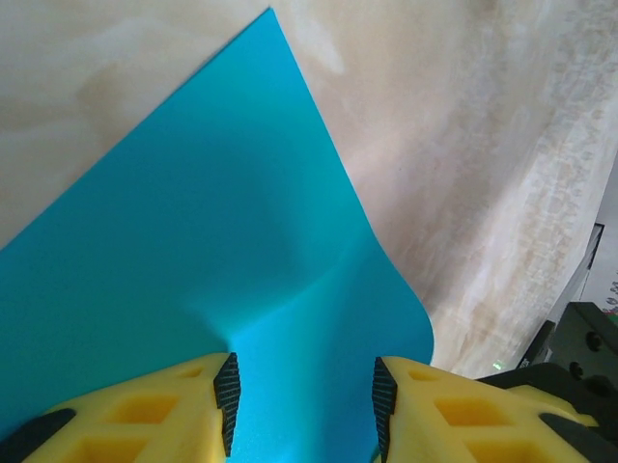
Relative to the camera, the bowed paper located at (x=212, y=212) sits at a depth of 3 inches.
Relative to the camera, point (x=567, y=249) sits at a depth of 16 inches.
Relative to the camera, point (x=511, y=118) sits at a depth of 7 inches.
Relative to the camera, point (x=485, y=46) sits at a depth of 5 inches.
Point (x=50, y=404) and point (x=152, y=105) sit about 2 inches from each other.
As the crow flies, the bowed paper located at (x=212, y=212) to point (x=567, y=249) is 18 inches.
